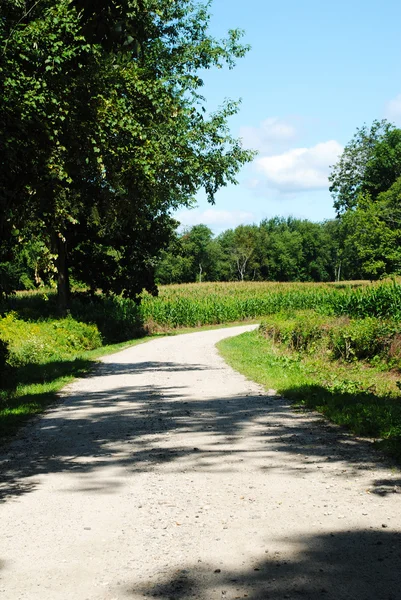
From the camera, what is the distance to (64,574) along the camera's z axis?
159 inches

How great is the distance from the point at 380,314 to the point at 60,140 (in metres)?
17.8

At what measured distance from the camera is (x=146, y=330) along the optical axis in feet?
140

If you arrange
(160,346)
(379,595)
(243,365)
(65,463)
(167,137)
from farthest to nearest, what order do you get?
(160,346), (167,137), (243,365), (65,463), (379,595)

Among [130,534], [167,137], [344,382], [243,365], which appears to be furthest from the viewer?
[167,137]

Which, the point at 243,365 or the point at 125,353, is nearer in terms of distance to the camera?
the point at 243,365

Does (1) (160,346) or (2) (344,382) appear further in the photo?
(1) (160,346)

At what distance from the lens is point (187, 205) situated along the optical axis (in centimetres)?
3183

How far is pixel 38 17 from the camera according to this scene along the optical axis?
13.5m

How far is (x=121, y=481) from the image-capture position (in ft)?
20.6

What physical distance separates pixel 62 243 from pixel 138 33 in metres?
24.7

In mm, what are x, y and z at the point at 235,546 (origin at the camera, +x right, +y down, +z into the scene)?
(235, 1657, 4375)

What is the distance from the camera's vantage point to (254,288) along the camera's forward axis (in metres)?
65.9

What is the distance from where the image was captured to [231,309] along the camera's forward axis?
2119 inches

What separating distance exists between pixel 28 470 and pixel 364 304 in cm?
2417

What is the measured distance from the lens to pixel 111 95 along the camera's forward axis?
16641 mm

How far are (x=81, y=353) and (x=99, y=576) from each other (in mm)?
22886

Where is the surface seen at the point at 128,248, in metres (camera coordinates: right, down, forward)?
(-3.90, -2.79, 35.28)

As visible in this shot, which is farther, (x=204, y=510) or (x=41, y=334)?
(x=41, y=334)

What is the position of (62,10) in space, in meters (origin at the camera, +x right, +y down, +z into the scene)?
(-2.63, -5.52, 12.41)

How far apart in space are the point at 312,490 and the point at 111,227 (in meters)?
24.0

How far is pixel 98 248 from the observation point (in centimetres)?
3431

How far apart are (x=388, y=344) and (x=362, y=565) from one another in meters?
14.3
